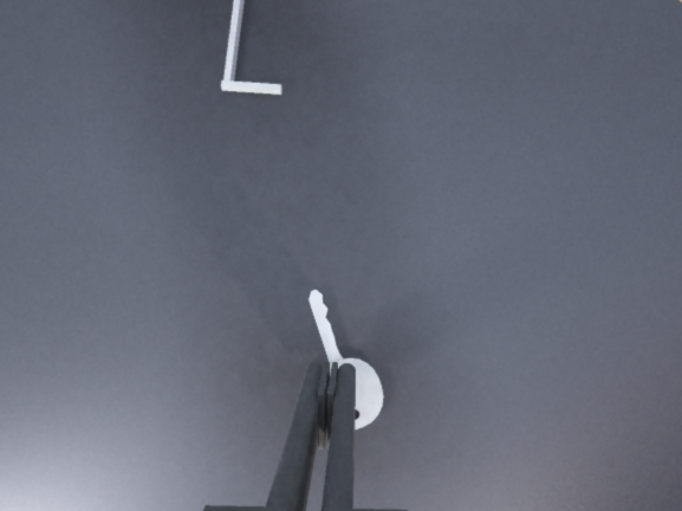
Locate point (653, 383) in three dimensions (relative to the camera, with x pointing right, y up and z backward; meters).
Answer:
(0.130, -0.053, -0.180)

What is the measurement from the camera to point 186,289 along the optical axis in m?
0.19

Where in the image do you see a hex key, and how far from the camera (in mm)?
(234, 46), 204 mm

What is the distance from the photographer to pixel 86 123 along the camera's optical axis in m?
0.20

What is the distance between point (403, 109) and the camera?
0.20 metres

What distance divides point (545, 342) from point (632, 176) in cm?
8.6

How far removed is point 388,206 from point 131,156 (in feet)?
0.39

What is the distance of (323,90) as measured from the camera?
0.20 m

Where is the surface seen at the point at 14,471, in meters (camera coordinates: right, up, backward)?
(-0.130, -0.086, -0.180)

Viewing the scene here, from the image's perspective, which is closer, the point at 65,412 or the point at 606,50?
the point at 65,412

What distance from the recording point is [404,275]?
189mm

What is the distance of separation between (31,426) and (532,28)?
0.921 feet

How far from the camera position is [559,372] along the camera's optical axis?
0.18 m

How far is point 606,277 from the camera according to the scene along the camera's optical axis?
0.19m

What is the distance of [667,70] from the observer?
0.663 ft

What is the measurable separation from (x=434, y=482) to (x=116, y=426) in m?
0.13
